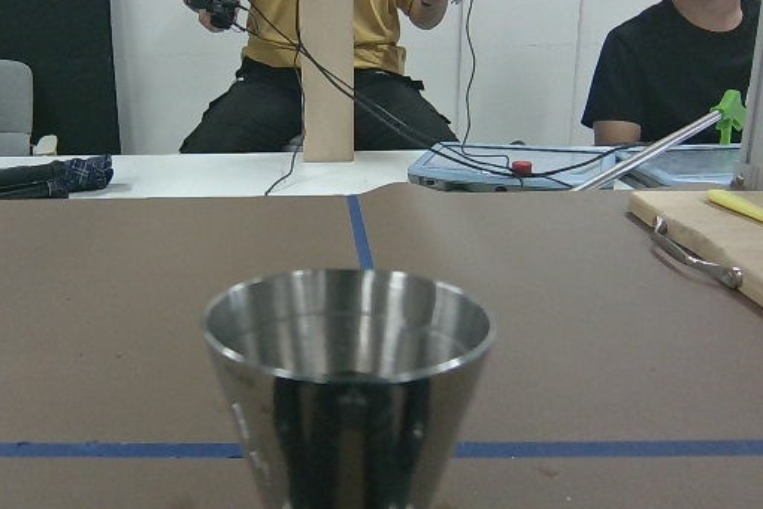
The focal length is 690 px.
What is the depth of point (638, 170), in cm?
105.9
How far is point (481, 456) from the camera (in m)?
0.288
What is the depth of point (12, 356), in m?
0.383
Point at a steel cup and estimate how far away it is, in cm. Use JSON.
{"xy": [345, 393], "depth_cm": 17.6}
